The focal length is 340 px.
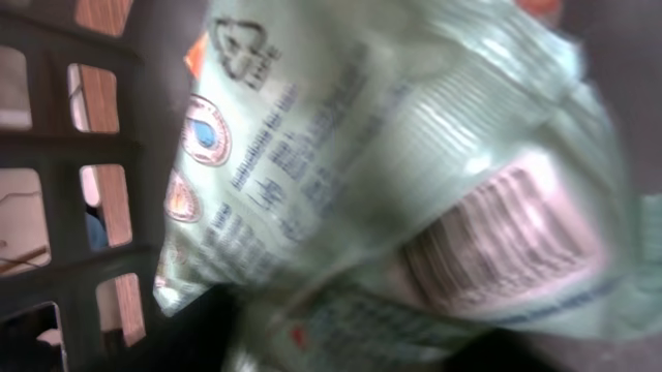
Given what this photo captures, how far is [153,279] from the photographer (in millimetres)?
116

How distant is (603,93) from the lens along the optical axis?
8.0 cm

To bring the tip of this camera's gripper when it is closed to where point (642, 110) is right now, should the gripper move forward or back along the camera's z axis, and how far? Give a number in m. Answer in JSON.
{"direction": "back", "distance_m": 0.018}

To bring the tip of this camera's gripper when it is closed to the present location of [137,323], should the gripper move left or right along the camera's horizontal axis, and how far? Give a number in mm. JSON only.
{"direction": "left", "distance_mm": 64}

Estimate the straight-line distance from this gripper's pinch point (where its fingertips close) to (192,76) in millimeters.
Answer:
87

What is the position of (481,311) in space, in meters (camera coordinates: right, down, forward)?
(0.034, 0.029, 0.077)

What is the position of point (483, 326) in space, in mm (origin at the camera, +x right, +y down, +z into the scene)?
(33, 30, 72)

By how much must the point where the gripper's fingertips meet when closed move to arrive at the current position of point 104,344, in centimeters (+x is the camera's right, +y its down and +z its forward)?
(-6.8, 1.4, 0.6)

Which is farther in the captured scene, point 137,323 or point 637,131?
point 137,323

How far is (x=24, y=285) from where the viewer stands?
0.084m

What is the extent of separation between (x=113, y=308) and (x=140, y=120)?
0.199 ft

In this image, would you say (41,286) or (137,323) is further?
(137,323)

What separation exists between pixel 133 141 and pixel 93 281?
0.045 meters

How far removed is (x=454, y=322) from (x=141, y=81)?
0.385ft

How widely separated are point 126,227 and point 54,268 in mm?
22

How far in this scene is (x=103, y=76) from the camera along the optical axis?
0.100 metres

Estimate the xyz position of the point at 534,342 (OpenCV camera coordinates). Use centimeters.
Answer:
(5.4, 4.1, 8.9)

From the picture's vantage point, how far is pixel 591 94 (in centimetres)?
7.7

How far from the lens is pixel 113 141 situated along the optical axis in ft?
0.341

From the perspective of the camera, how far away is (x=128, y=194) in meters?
0.109

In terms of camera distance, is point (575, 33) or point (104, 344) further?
point (104, 344)

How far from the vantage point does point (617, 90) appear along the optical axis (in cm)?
7.9

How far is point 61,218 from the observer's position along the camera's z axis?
0.299 feet

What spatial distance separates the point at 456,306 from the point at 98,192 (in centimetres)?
10.6

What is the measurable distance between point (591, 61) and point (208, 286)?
112mm
